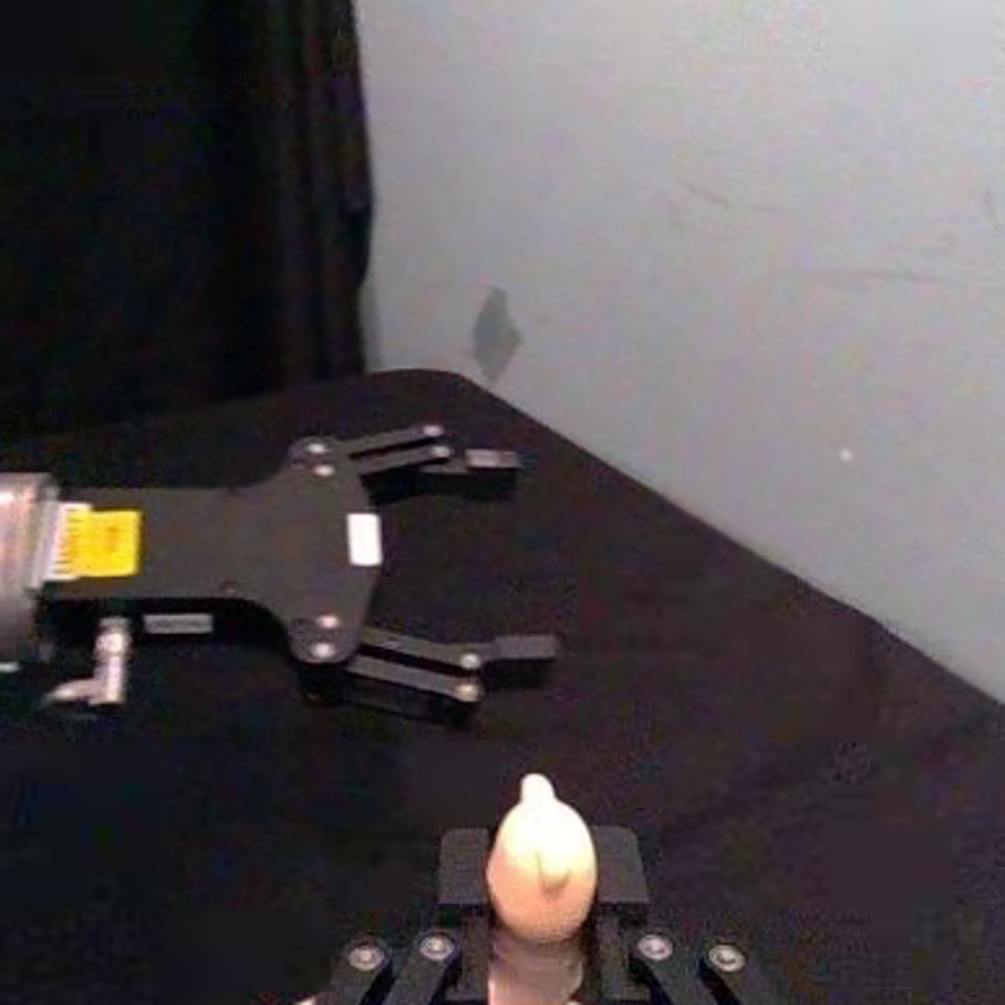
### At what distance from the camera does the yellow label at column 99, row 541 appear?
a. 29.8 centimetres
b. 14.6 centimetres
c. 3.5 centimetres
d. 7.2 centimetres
a. 29.8 centimetres

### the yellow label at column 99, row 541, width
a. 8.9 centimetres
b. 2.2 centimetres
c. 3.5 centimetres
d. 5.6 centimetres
b. 2.2 centimetres

